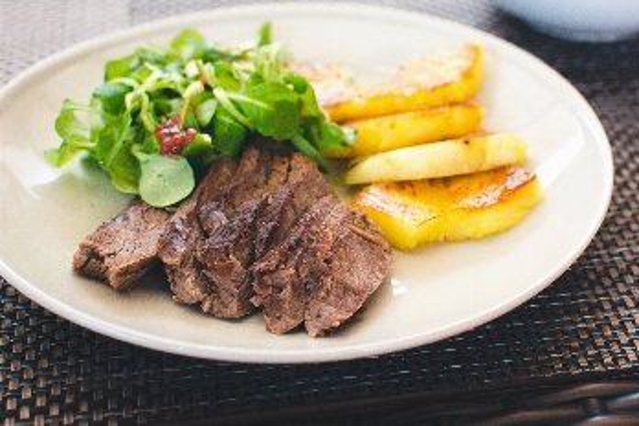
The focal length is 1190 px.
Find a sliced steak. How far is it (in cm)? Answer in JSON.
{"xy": [257, 230], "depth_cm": 49.0}
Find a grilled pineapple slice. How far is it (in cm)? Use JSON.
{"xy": [450, 206], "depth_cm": 52.7}
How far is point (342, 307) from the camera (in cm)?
46.6
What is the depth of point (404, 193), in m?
0.535
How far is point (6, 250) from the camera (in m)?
0.474
